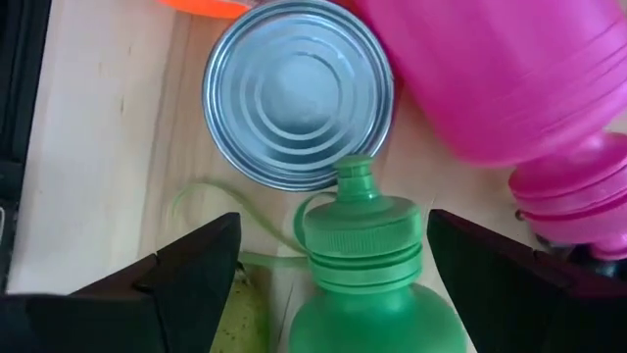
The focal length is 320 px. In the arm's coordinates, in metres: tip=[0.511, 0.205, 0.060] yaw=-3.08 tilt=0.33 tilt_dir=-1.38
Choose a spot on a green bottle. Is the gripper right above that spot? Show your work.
Green bottle: at (367, 265)
Going straight down, the gripper lands at: (343, 227)
Offset right in the image ≈ 0.009 m
Offset up in the image ≈ -0.014 m
Image right, in the arm's axes = (cos(yaw), sin(yaw)) = (cos(-3.08), sin(-3.08)) = (-0.998, -0.062)
Image up, in the arm's axes = (-sin(yaw), cos(yaw)) = (0.062, -0.998)
Move = offset right × image right + offset up × image up = 0.009 × (-0.998, -0.062) + (-0.014) × (0.062, -0.998) = (-0.010, 0.013) m
New position = tip + move = (0.511, 0.205) + (-0.010, 0.013) = (0.501, 0.218) m
Length of the move = √((-0.010)² + 0.013²) = 0.016 m
Lined up (within 0.02 m)? 0.016 < 0.02, so yes
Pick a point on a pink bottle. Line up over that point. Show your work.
Pink bottle: at (509, 78)
Going straight down, the gripper lands at: (343, 227)
Offset right in the image ≈ 0.060 m
Offset up in the image ≈ 0.052 m
Image right, in the arm's axes = (cos(yaw), sin(yaw)) = (cos(-3.08), sin(-3.08)) = (-0.998, -0.062)
Image up, in the arm's axes = (-sin(yaw), cos(yaw)) = (0.062, -0.998)
Move = offset right × image right + offset up × image up = 0.060 × (-0.998, -0.062) + 0.052 × (0.062, -0.998) = (-0.057, -0.056) m
New position = tip + move = (0.511, 0.205) + (-0.057, -0.056) = (0.454, 0.149) m
Length of the move = √((-0.057)² + (-0.056)²) = 0.080 m
Lined up to begin with (within 0.02 m)? 0.080 ≥ 0.02, so no
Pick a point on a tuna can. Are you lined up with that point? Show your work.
Tuna can: at (299, 93)
Going straight down, the gripper lands at: (343, 227)
Offset right in the image ≈ -0.017 m
Offset up in the image ≈ 0.052 m
Image right, in the arm's axes = (cos(yaw), sin(yaw)) = (cos(-3.08), sin(-3.08)) = (-0.998, -0.062)
Image up, in the arm's axes = (-sin(yaw), cos(yaw)) = (0.062, -0.998)
Move = offset right × image right + offset up × image up = -0.017 × (-0.998, -0.062) + 0.052 × (0.062, -0.998) = (0.020, -0.051) m
New position = tip + move = (0.511, 0.205) + (0.020, -0.051) = (0.531, 0.154) m
Length of the move = √(0.020² + (-0.051)²) = 0.055 m
Lined up (within 0.02 m)? 0.055 ≥ 0.02, so no
